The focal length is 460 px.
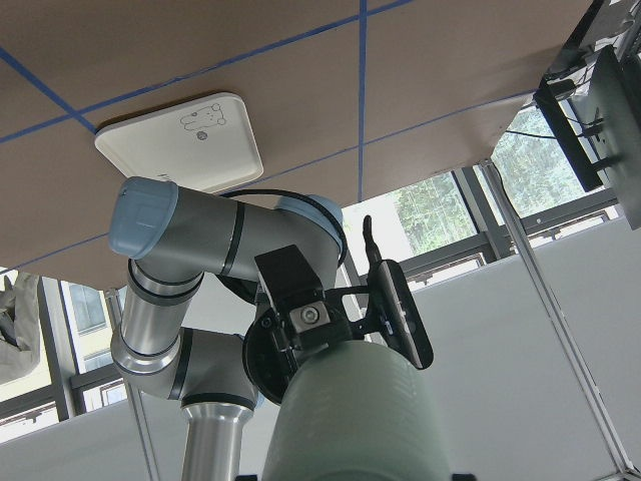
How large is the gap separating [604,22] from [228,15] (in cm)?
78.7

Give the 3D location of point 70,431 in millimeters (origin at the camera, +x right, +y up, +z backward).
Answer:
(-923, -698, -1711)

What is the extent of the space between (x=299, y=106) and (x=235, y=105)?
0.386ft

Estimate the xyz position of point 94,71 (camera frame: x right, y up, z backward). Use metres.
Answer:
(-0.266, 0.201, -0.546)

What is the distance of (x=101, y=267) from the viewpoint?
1.192m

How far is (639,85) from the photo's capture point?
4.157 ft

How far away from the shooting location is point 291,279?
0.943 feet

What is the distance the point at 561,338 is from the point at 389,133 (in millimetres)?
736

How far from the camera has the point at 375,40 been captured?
66.7 centimetres

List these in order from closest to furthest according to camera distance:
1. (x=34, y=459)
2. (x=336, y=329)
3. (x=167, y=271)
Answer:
(x=336, y=329) < (x=167, y=271) < (x=34, y=459)

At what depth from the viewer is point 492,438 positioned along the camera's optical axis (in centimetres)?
181.5

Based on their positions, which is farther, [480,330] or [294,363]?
[480,330]

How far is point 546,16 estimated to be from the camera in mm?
750

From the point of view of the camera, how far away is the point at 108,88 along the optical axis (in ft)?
1.909

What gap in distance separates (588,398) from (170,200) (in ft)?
3.952

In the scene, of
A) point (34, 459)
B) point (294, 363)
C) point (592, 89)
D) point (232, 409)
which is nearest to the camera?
point (294, 363)

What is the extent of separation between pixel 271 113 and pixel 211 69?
6.36 inches

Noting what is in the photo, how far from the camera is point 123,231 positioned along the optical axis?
15.90 inches

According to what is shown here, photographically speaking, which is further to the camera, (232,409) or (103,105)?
(232,409)

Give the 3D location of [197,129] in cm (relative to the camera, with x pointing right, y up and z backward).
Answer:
(-19.3, 17.7, -73.0)

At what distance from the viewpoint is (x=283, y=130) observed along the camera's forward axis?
2.710 ft

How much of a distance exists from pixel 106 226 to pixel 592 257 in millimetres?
1992

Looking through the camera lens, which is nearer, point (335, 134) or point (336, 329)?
point (336, 329)
